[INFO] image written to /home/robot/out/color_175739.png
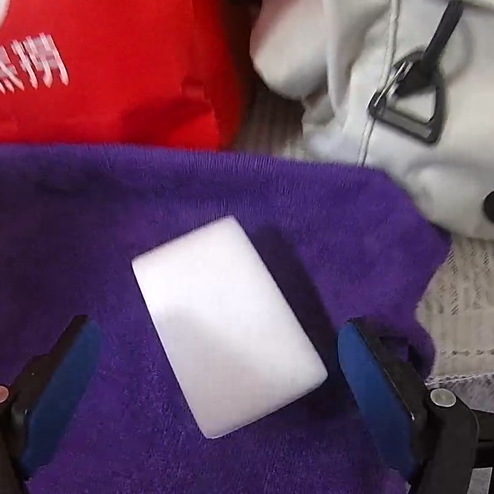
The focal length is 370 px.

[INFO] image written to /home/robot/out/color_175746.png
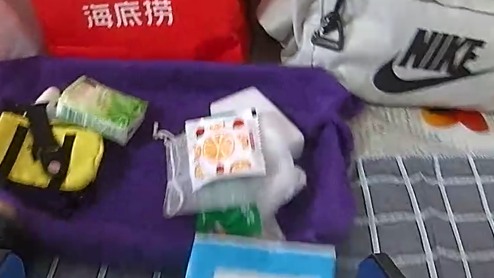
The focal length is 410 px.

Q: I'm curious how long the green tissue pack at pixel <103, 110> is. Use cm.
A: 8.1 cm
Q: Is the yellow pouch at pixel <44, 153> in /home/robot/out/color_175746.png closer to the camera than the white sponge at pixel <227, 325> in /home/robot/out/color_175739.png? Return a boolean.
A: False
